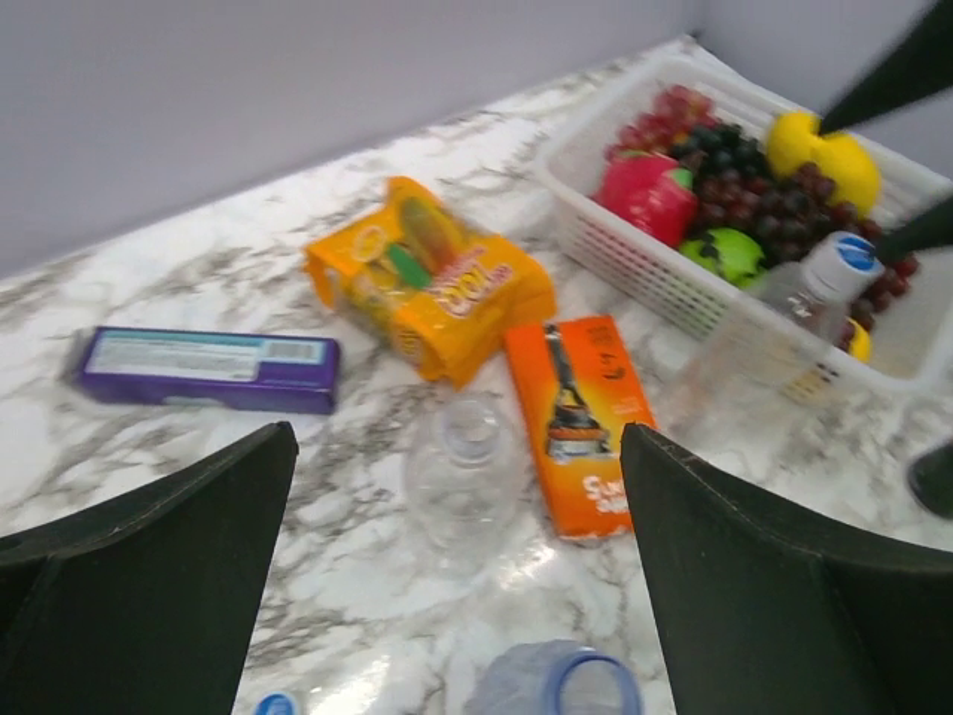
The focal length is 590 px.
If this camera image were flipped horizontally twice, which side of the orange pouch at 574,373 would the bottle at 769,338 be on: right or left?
Right.
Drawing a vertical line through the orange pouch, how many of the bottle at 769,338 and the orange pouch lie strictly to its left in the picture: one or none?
None.
